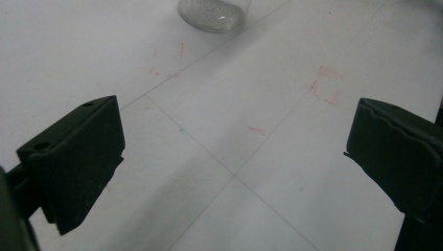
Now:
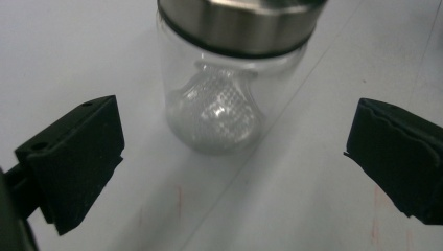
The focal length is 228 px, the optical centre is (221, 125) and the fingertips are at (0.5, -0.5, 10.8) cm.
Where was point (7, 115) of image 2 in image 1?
out of view
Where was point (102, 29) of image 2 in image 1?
out of view
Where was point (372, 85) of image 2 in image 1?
[336, 16]
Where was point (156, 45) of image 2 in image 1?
out of view
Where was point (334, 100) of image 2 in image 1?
[303, 20]
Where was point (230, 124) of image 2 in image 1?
[224, 15]
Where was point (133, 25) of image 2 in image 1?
out of view
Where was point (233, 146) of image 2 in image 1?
[224, 28]
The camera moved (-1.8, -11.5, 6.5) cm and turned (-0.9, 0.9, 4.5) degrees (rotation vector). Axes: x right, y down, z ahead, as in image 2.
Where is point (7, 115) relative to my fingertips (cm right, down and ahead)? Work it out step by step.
In image 1: out of view, so can't triangulate
Depth ≈ 15.2 cm
Right of the camera = (x - centre x) · depth / focal length = (7 - 221) · 15.2 / 228 = -14.3 cm
Down from the camera = (y - centre y) · depth / focal length = (115 - 125) · 15.2 / 228 = -0.7 cm
From the fingertips = (right, down, depth) - fingertips = (-14.3, -0.7, 15.2) - (0.5, -0.5, 10.8) = (-14.8, -0.2, 4.4) cm
Would the fingertips close on that exact spot? no
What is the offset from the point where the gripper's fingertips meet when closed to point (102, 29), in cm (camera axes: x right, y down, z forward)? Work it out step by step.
In image 1: out of view, so can't triangulate
Depth ≈ 20.8 cm
Right of the camera ≈ -11.0 cm
Down from the camera ≈ -8.9 cm
From the fingertips = (right, down, depth) - fingertips = (-11.0, -8.9, 20.8) - (0.5, -0.5, 10.8) = (-11.5, -8.4, 10.0) cm
Would the fingertips close on that exact spot? no
